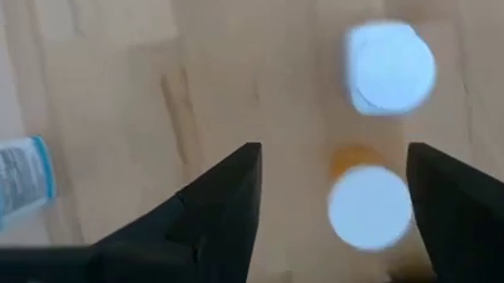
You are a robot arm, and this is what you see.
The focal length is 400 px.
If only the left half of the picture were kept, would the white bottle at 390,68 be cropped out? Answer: yes
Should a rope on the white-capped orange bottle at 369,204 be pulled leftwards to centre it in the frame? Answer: yes
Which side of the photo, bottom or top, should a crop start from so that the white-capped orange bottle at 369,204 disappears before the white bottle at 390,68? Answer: bottom
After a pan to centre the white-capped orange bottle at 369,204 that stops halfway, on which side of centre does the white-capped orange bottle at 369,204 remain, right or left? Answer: right
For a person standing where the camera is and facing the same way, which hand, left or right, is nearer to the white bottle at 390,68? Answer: right
